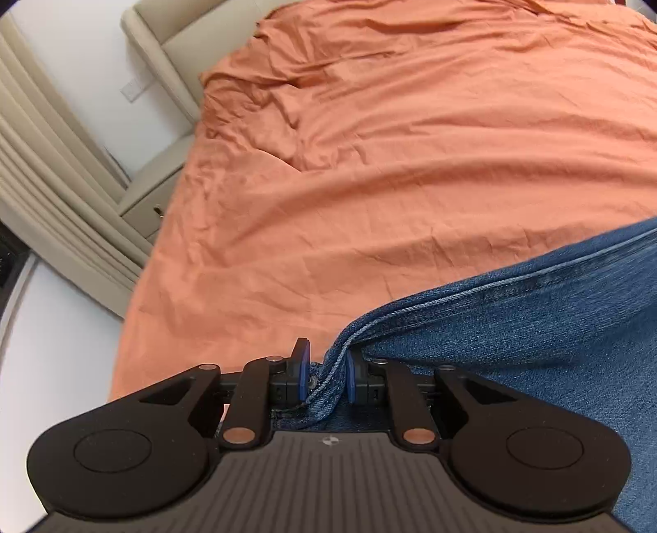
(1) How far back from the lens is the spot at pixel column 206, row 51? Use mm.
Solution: 811
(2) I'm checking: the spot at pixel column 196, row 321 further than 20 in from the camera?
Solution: No
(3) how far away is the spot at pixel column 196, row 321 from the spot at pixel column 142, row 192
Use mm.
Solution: 1000
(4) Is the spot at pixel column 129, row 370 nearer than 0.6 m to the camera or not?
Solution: Yes
